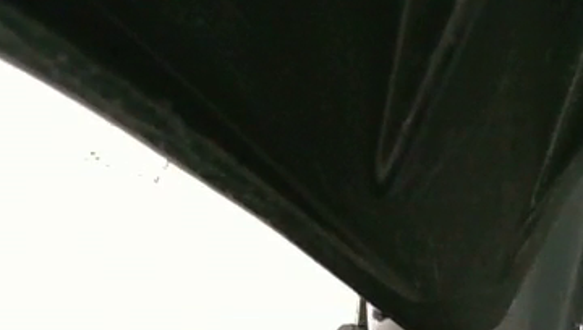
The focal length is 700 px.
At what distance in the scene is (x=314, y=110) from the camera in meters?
0.065

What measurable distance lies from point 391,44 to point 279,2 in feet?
0.037

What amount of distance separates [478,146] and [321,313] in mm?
207

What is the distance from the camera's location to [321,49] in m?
0.063

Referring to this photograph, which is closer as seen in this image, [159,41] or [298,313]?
[159,41]

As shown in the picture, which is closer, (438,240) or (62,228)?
(438,240)

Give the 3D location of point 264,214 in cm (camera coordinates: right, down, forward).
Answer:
(-0.2, 0.5, 6.8)

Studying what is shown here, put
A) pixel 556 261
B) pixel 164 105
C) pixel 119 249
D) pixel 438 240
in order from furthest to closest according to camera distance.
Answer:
pixel 119 249 → pixel 556 261 → pixel 438 240 → pixel 164 105

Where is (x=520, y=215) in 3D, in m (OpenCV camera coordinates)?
(0.027, 0.006, 0.080)

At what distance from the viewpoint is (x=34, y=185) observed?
0.292m

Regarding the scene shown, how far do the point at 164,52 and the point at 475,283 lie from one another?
1.89 inches

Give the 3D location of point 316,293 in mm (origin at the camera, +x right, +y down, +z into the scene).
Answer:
(10, 50, 272)

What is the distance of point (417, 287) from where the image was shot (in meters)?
0.082

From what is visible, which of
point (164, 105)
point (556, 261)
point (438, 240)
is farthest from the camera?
point (556, 261)

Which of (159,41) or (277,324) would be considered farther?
(277,324)

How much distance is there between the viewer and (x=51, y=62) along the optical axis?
2.07 inches

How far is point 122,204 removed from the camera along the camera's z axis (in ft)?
0.940

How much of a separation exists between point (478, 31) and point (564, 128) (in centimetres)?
1.6

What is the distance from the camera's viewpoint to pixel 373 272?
7.8cm

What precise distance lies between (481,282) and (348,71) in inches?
1.41

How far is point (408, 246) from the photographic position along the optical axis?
0.078 metres

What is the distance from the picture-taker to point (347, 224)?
7.3 centimetres

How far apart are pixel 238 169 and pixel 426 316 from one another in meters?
0.036
